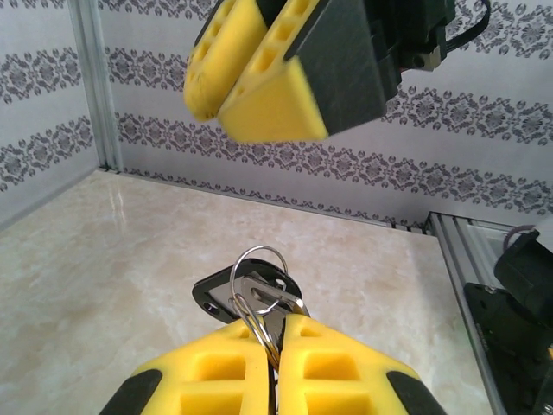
the spot at [151, 354] distance from lens: 379 millimetres.
far object the spot at [347, 111] vs the spot at [300, 381]: The spot at [347, 111].
range to the spot at [239, 242]: 563 millimetres.
3D dist the spot at [347, 111] to the spot at [300, 381]: 101 millimetres.
the spot at [157, 207] distance from viewpoint: 630 millimetres.
